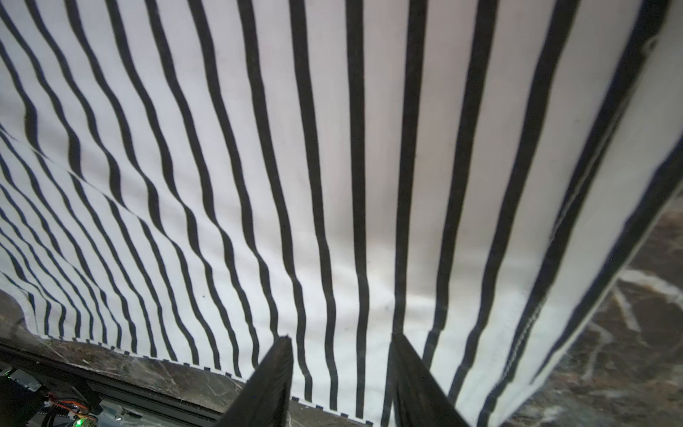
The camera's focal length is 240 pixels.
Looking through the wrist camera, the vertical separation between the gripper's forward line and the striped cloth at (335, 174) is 0.057 m up.
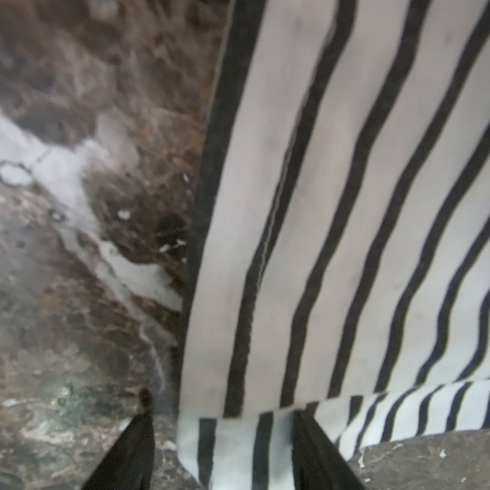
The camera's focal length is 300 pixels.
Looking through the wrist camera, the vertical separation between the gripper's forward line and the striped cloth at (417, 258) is 0.049 m up.
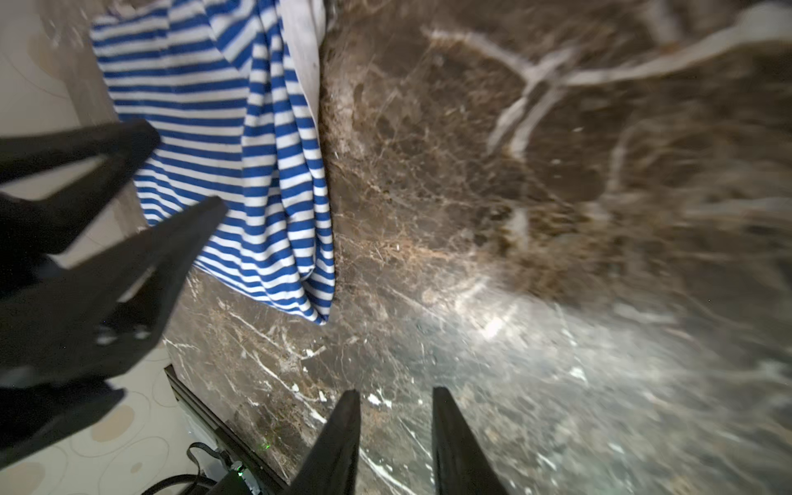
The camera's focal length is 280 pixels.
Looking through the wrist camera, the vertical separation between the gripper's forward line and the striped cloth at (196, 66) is 0.103 m up.
